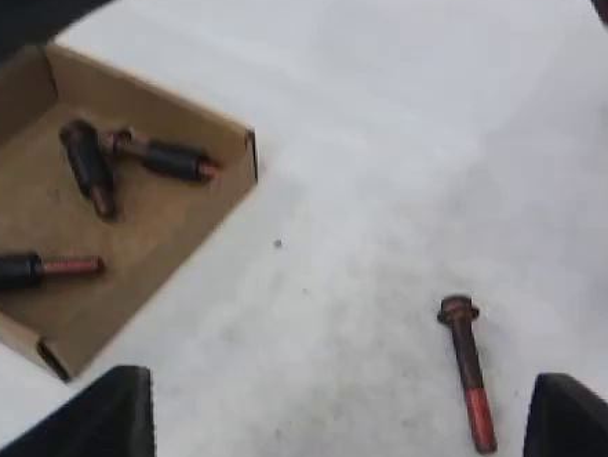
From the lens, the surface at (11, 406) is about 30.7 centimeters away.
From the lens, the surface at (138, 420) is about 11.0 centimeters away.
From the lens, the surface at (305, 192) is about 37.9 centimeters away.
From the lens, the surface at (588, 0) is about 47.7 centimeters away.
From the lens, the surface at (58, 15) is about 49.2 centimeters away.
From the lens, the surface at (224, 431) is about 29.5 centimeters away.
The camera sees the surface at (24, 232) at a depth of 36.8 centimeters.
